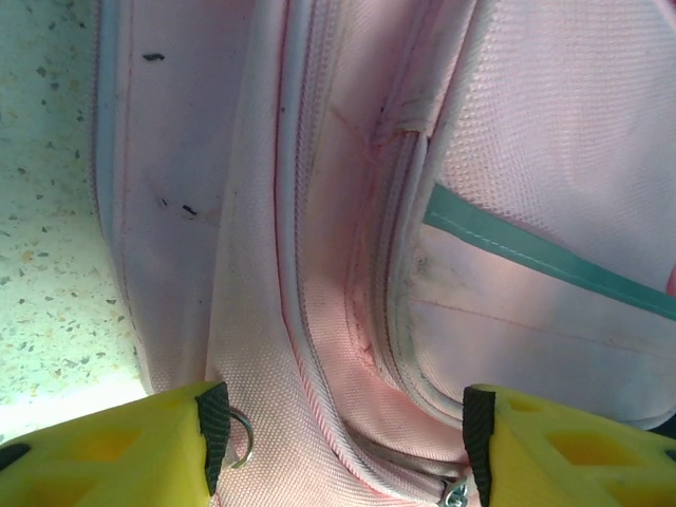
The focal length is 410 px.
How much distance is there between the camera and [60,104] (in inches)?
4.90

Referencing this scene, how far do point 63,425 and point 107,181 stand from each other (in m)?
0.06

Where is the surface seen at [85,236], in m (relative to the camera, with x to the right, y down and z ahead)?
(-0.084, -0.006, 0.136)

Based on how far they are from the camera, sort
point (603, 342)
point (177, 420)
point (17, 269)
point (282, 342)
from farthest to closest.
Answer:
point (603, 342)
point (17, 269)
point (282, 342)
point (177, 420)

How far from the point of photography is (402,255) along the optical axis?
0.11m

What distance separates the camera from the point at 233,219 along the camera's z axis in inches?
4.01

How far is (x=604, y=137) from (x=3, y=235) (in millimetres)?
207

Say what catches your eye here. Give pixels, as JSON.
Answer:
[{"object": "student bag", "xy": [350, 212]}]

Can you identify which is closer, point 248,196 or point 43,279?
point 248,196

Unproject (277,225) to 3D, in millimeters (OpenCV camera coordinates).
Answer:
(-15, -7, 102)

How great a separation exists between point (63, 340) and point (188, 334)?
0.194 ft

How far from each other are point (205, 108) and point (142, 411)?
0.261 feet

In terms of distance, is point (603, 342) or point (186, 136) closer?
point (186, 136)

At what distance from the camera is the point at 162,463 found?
0.207 ft

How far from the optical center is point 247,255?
0.333 feet

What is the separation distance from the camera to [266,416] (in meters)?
0.10

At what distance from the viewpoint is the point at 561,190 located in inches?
5.49

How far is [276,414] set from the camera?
0.10m
